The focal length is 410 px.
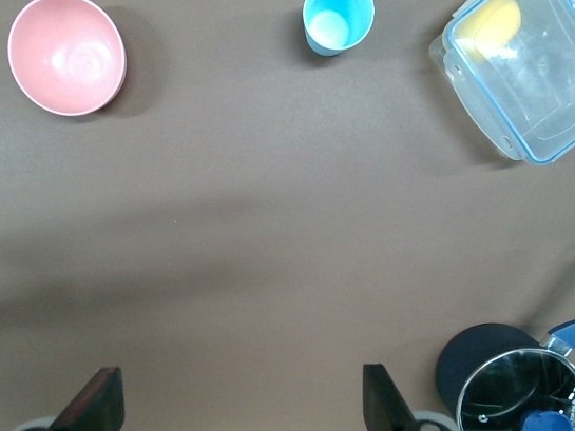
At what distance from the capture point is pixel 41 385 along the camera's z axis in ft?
1.903

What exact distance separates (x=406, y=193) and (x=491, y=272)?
0.553 ft

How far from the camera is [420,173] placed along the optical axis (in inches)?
21.82

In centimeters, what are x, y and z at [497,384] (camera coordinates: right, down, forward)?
(29.4, 23.7, 57.5)

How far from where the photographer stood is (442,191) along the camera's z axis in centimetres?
55.9

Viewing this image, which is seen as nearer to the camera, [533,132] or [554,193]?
[533,132]

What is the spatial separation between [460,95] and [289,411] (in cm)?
49.4

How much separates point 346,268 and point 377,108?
0.718 ft

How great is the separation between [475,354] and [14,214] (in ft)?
2.113

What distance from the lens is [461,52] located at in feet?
1.518

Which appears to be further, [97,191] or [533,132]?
[97,191]

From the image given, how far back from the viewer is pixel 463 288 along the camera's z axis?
58.4 cm

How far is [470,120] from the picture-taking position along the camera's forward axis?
0.546 meters

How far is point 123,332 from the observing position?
0.572m

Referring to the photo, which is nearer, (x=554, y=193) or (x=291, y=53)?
(x=291, y=53)

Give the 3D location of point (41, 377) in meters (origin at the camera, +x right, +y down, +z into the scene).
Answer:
(-0.362, 0.239, 0.578)

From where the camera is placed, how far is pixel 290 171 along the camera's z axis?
0.546 meters

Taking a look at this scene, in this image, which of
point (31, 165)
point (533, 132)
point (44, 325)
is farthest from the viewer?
point (44, 325)

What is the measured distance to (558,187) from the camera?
565 millimetres

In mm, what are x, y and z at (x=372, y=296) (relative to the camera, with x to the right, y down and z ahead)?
(120, 115, 580)

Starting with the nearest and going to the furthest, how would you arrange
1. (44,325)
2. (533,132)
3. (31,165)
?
(533,132), (31,165), (44,325)

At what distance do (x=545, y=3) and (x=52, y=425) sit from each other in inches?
22.97

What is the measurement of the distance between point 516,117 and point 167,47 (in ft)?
1.421
